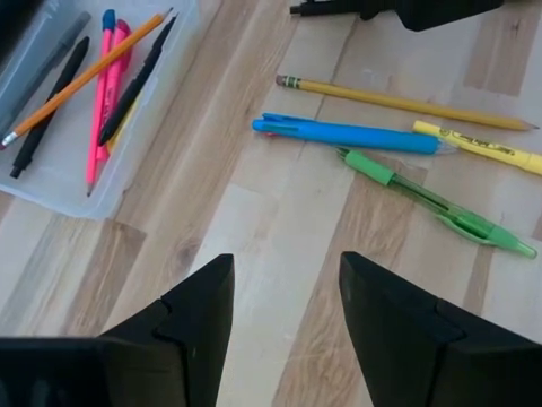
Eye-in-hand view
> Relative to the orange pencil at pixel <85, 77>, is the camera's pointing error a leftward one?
no
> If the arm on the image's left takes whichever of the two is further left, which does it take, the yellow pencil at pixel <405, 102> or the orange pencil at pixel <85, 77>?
the orange pencil
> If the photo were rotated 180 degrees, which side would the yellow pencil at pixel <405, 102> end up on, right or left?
left
